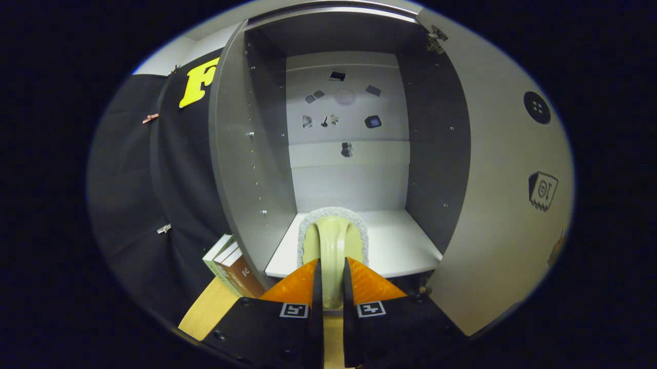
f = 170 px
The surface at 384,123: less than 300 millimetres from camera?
no
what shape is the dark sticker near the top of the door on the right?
it's round, like a button.
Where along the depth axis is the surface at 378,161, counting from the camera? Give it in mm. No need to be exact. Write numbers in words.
four hundred forty-seven millimetres
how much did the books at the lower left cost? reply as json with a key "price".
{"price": "can't tell from the photo"}
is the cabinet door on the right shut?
no, it's open
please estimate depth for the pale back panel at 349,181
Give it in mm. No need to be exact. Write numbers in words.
four hundred seventy-four millimetres
